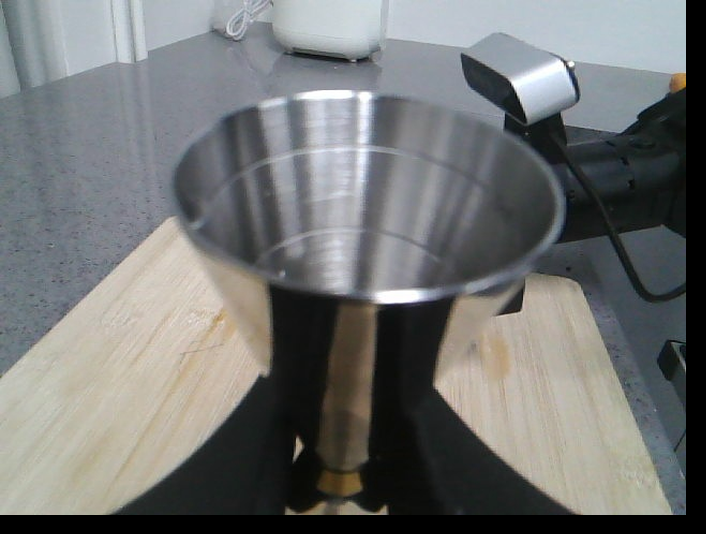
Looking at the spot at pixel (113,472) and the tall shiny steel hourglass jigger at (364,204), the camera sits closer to the tall shiny steel hourglass jigger at (364,204).
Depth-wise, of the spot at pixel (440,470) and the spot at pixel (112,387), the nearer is the spot at pixel (440,470).
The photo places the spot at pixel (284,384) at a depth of eight centimetres.
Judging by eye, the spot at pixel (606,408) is twenty-five centimetres from the camera.
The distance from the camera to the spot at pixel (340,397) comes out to seven centimetres.
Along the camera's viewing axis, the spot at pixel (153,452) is twenty-one centimetres out.
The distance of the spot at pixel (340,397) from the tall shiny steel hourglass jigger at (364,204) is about five centimetres.
